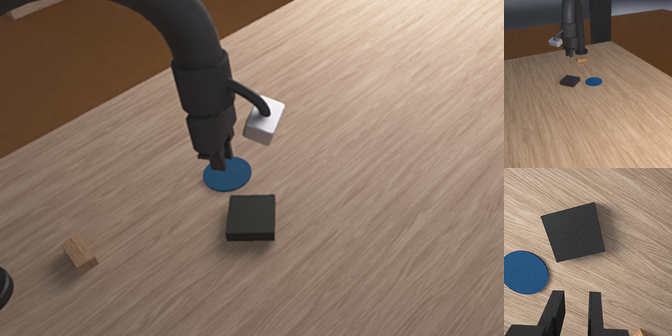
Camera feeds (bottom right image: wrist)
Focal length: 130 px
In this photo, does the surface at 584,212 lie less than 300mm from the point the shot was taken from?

Yes

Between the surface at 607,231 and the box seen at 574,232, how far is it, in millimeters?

About 57mm

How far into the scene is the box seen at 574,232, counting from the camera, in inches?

About 7.8in

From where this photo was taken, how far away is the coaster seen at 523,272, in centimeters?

About 24.2cm

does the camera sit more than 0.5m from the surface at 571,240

No

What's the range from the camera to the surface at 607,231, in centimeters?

About 22.0cm

